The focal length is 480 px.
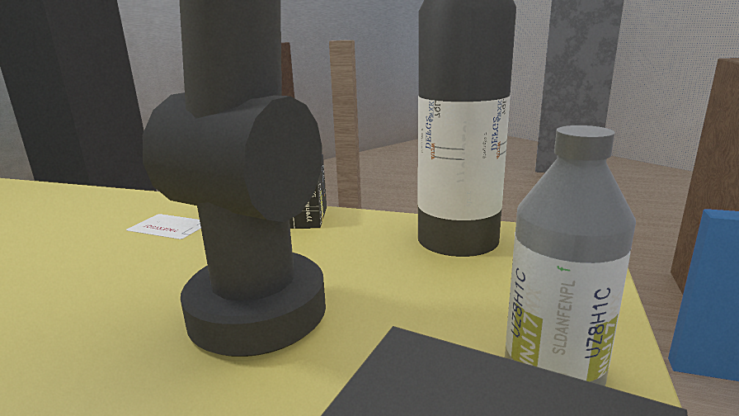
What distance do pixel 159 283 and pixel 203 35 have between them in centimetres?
25.5

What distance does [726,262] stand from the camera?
4.256ft

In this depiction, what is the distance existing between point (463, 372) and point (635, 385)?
172mm

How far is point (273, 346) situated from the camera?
0.345 metres

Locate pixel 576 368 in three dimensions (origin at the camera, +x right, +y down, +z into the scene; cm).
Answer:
(12.5, 9.7, 28.6)

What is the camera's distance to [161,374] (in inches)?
13.10

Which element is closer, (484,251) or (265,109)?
(265,109)

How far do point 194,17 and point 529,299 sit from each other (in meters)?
0.269

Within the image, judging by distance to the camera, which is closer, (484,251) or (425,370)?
(425,370)

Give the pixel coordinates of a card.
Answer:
(167, 226)

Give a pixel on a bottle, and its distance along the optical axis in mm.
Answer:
(571, 261), 262 mm

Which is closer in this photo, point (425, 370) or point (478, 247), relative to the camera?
point (425, 370)

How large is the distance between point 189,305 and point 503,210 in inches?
99.41

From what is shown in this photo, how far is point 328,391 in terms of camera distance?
1.023ft

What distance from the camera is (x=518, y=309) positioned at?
298 millimetres

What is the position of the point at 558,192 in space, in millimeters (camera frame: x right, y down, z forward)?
(106, -9, 265)

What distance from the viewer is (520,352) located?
30.3 centimetres

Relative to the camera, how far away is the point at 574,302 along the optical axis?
27.0 cm

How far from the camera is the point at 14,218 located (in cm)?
62.5
